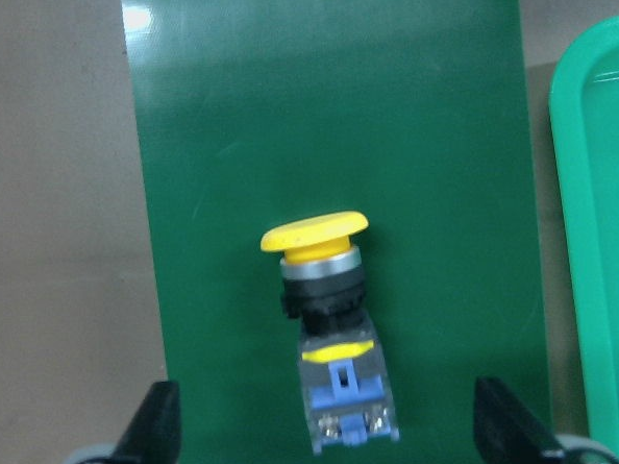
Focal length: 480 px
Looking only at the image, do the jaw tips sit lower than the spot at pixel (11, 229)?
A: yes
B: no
A: yes
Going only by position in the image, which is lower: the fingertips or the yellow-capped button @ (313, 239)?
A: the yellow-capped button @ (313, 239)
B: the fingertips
B: the fingertips
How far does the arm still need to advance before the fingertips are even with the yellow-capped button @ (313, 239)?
0.8 cm
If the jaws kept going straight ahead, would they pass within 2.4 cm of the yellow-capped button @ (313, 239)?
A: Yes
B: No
B: No
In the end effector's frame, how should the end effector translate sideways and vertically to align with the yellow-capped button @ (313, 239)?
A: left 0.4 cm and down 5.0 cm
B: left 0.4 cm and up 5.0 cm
B: left 0.4 cm and up 5.0 cm
